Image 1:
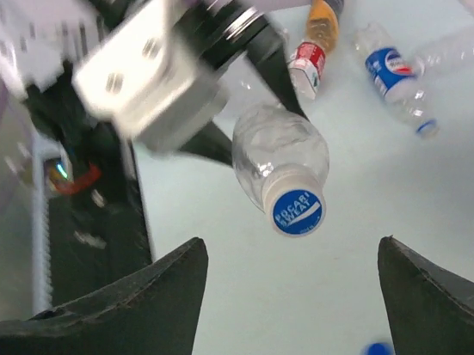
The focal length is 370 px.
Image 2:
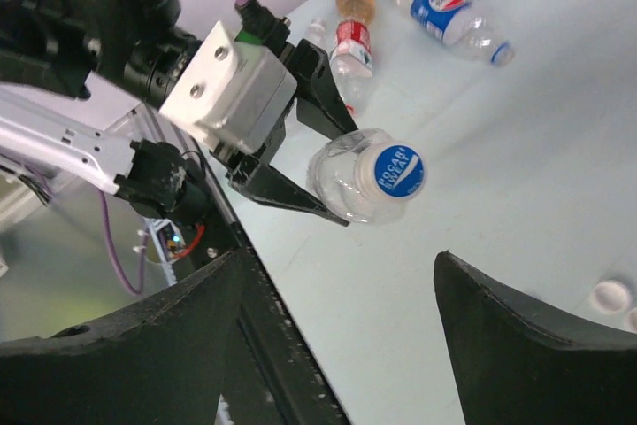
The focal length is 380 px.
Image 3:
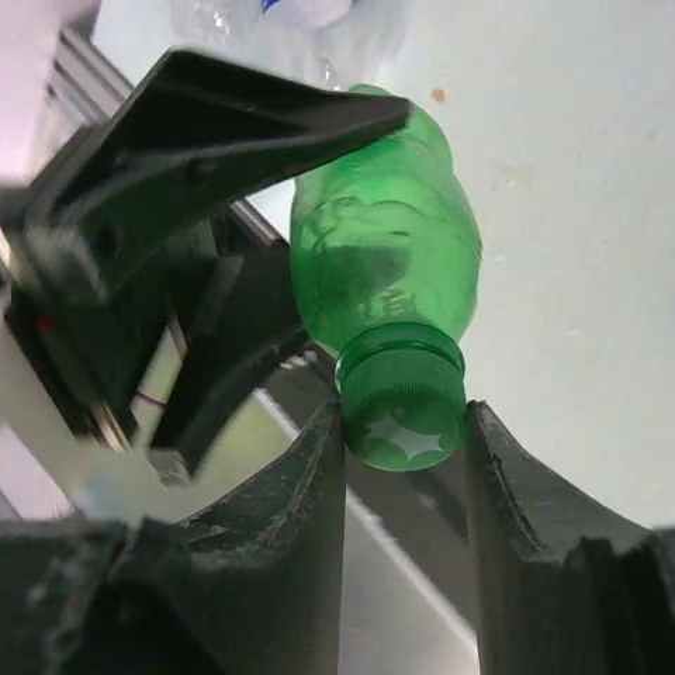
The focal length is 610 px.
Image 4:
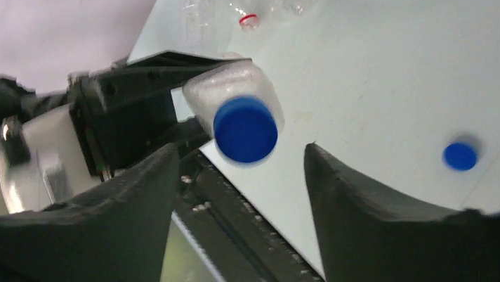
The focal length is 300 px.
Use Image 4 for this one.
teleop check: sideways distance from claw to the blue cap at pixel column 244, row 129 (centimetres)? right 0.2
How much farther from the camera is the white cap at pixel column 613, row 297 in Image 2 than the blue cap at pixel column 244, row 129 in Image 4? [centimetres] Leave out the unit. 23.9
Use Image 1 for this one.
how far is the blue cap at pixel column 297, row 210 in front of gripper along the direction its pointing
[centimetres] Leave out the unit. 2.9
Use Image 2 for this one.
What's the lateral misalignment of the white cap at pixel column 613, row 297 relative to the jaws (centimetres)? right 27.6
